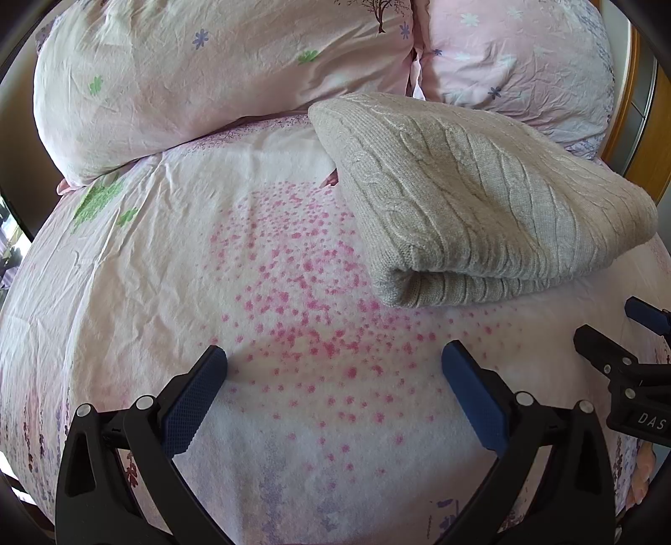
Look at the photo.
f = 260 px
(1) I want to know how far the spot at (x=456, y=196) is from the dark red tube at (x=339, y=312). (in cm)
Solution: Not in frame.
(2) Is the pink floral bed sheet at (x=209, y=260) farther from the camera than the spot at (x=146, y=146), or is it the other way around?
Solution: spot at (x=146, y=146)
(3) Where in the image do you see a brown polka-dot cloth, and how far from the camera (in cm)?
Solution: Not in this picture.
